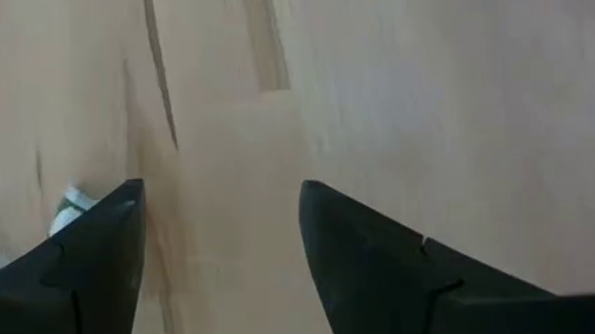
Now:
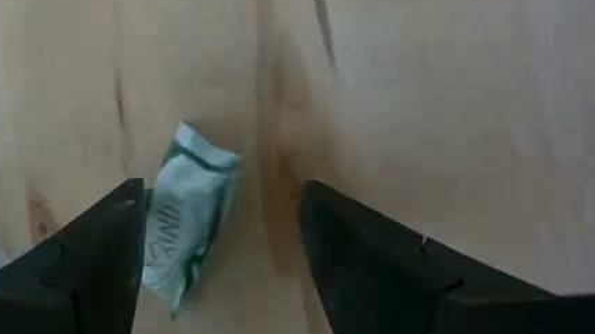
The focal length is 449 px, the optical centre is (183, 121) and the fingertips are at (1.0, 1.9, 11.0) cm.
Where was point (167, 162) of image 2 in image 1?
[60, 212]
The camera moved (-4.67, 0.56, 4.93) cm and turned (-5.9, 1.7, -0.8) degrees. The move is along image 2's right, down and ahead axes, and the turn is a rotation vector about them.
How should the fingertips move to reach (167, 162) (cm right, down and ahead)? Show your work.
Same point in image 1: (60, 212)
Lens distortion: small
Corrected for the turn = (60, 212) rotated by (5.9, -1.7, 0.8) degrees = (47, 163)
Shift in x = 47 - 167 = -120 px
Pixels from centre = 47 - 183 = -136 px
Depth = (focal length × move right - pixels from centre × move ahead) / shift = (449 × (-4.67) - (-136) × 4.93) / (-120) = (-2096.83 - (-670.48)) / (-120) = -1426.35 / (-120) = 11.9 cm
Right of the camera = (x - centre x) × depth / focal length = (167 - 183) × 11.9 / 449 = -0.4 cm
Down from the camera = (y - centre y) × depth / focal length = (162 - 121) × 11.9 / 449 = 1.1 cm
From the fingertips = (right, down, depth) - fingertips = (-0.4, 1.1, 11.9) - (1.0, 1.9, 11.0) = (-1.4, -0.8, 0.9) cm
Between the fingers? maybe
